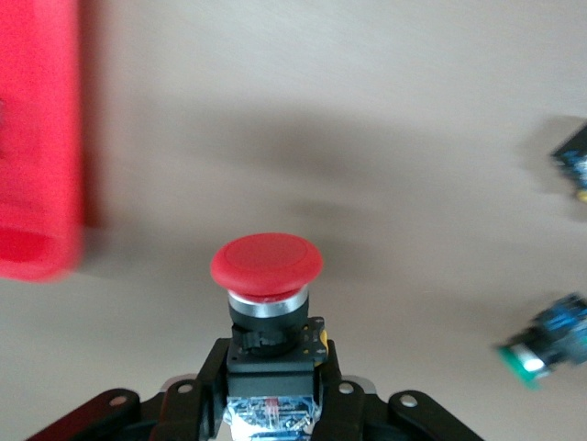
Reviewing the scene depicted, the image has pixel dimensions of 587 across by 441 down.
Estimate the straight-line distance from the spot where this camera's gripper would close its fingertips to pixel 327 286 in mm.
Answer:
124

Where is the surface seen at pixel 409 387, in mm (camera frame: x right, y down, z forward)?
(103, 148, 322)

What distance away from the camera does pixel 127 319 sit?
29.8cm

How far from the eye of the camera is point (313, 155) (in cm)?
24.4

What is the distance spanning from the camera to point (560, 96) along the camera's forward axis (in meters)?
0.226

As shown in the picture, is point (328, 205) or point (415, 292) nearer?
point (328, 205)

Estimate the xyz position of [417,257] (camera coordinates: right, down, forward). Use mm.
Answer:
(93, 25, 272)

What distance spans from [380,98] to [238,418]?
196 millimetres

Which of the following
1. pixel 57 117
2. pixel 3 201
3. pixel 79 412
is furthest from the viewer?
pixel 3 201

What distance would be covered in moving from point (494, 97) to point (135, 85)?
0.232 metres

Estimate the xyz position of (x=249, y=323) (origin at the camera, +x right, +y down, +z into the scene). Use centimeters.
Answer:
(-1.6, 3.5, 12.5)

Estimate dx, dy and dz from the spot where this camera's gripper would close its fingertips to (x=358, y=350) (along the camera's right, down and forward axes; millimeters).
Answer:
(64, 47, 142)

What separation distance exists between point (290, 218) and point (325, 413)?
0.173m

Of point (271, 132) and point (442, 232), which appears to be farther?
point (442, 232)

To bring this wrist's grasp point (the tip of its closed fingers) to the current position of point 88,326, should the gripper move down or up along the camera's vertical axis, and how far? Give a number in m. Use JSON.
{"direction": "down", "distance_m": 0.025}

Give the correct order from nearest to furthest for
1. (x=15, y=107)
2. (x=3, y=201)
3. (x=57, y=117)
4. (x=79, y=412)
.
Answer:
(x=79, y=412), (x=57, y=117), (x=15, y=107), (x=3, y=201)

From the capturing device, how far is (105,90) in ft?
0.749

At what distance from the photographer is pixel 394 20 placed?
21.2cm

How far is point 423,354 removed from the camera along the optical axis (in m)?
0.307

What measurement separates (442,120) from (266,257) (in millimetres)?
170

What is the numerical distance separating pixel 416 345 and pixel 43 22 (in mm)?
353

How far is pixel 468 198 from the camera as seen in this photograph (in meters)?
0.253

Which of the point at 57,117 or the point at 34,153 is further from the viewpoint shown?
the point at 34,153

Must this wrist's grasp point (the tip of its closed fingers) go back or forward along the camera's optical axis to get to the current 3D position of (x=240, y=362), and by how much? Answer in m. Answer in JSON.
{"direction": "back", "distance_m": 0.035}

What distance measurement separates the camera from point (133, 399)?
0.358 feet

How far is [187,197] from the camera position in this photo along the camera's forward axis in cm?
25.7
